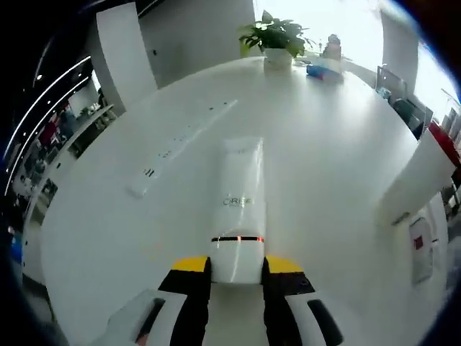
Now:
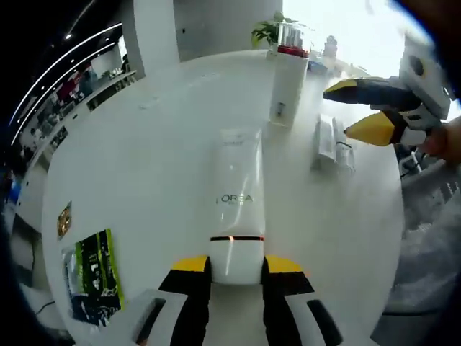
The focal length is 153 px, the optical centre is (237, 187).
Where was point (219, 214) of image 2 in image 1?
moved
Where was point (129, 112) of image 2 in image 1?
[114, 204]
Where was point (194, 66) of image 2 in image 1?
[184, 92]
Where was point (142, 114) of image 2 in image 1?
[140, 219]
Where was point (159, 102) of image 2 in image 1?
[163, 184]
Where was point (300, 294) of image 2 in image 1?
on the gripper
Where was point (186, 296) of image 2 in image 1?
on the gripper
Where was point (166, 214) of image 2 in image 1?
out of view
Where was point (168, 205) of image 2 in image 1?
out of view
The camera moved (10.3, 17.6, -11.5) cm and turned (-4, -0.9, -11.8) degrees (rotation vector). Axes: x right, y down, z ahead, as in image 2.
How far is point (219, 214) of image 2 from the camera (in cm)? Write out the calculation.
Same point in image 1: it moved, so can't triangulate
Estimated depth ≈ 11.8 cm
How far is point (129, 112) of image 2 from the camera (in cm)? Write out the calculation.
Same point in image 1: (114, 204)
Lens distortion: too large to triangulate
Estimated depth ≈ 29.5 cm
